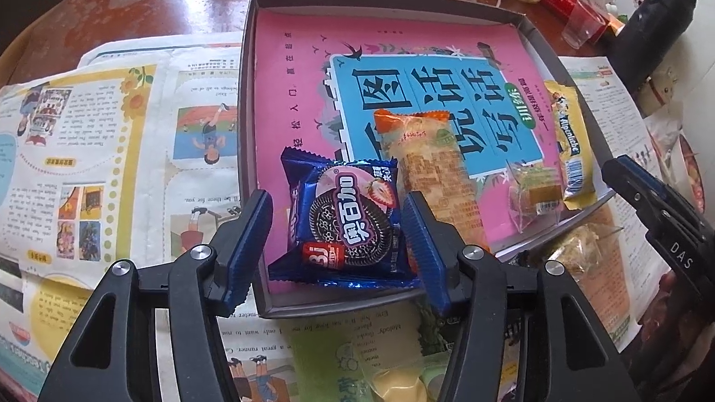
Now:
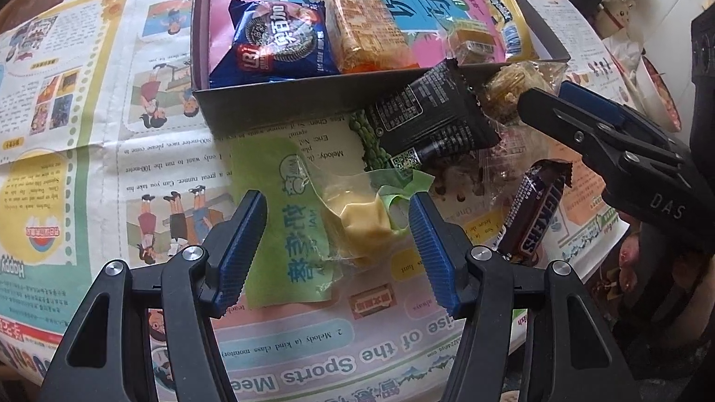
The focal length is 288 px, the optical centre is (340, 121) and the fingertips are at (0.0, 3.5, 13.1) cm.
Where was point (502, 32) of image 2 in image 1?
[567, 166]
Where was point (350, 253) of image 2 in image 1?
out of view
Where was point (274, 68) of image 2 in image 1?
[344, 269]
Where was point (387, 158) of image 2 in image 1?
[443, 343]
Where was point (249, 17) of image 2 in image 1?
[311, 194]
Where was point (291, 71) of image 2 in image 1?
[362, 272]
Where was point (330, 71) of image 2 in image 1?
[404, 273]
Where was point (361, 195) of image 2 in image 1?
[406, 373]
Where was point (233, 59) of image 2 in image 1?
[297, 257]
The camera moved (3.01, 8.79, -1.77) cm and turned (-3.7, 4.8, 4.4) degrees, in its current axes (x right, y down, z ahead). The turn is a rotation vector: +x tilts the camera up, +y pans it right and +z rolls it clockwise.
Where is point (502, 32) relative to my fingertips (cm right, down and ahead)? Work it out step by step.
In image 1: (567, 166)
Lens distortion: too large to triangulate
Depth ≈ 21.5 cm
Right of the camera ≈ 14.2 cm
Down from the camera ≈ -7.8 cm
From the fingertips = (right, down, depth) - fingertips = (14.2, -7.8, 21.5) - (0.0, 3.5, 13.1) = (14.2, -11.3, 8.4) cm
Between the fingers? no
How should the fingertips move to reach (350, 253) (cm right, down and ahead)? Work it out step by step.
In image 1: out of view, so can't triangulate
Depth ≈ 12.1 cm
Right of the camera ≈ 0.5 cm
Down from the camera ≈ 6.0 cm
From the fingertips = (right, down, depth) - fingertips = (0.5, 6.0, 12.1) - (0.0, 3.5, 13.1) = (0.5, 2.5, -1.0) cm
Between the fingers? no
